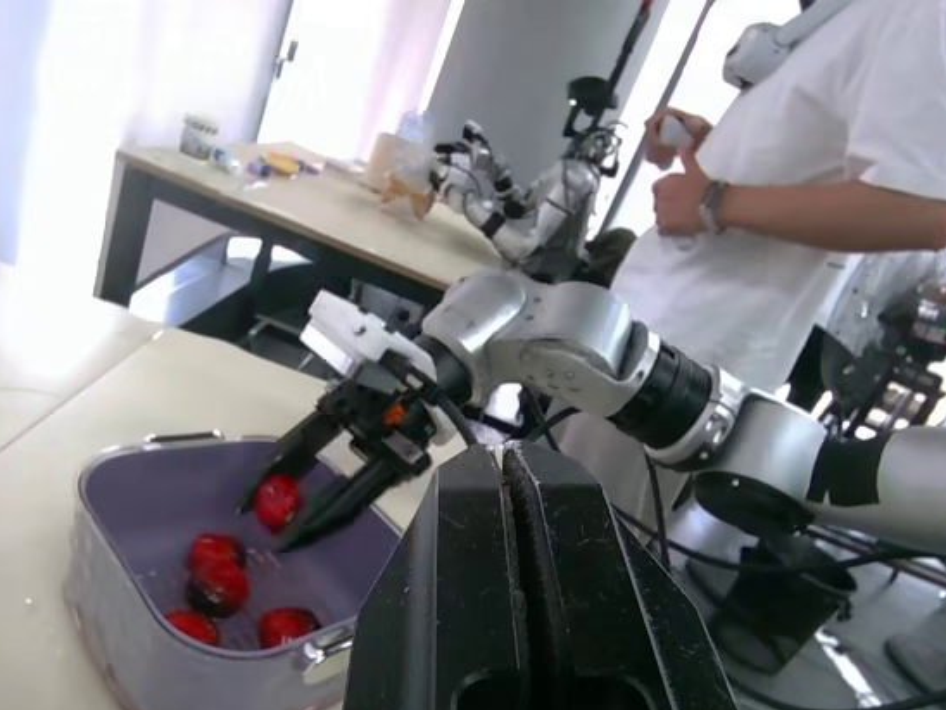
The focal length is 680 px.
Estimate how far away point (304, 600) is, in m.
0.378
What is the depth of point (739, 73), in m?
0.921
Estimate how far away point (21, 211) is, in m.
1.114
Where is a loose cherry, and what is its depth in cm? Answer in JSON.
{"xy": [277, 503], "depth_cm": 36.6}
